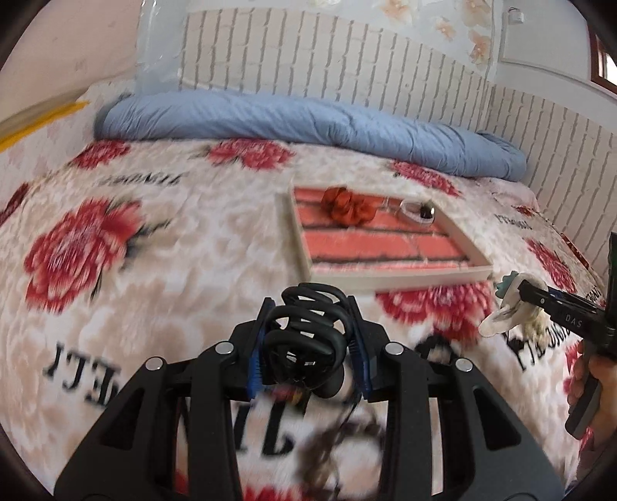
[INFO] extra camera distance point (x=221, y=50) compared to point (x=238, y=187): 14.3 inches
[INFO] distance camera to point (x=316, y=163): 24.5 inches
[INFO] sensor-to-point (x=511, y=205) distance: 30.8 inches
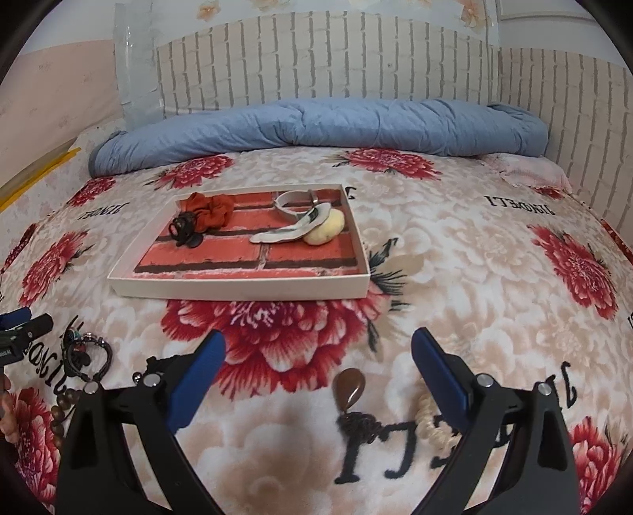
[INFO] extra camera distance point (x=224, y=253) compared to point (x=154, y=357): 5.3 inches
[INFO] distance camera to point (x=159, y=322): 9.1 inches
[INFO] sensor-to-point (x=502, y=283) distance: 10.2 inches
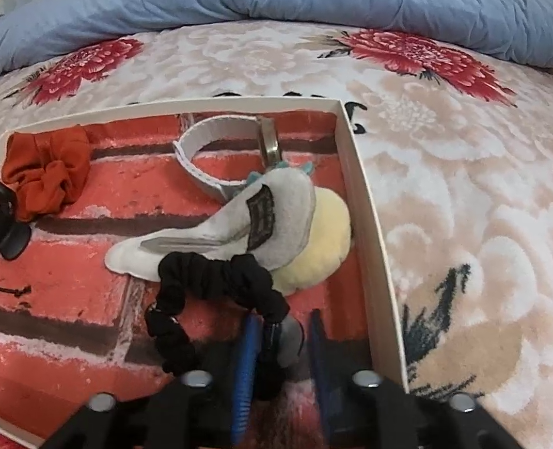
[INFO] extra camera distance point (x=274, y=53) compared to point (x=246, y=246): 9.3 inches
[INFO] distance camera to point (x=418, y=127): 10.0 inches
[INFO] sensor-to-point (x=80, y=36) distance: 19.4 inches
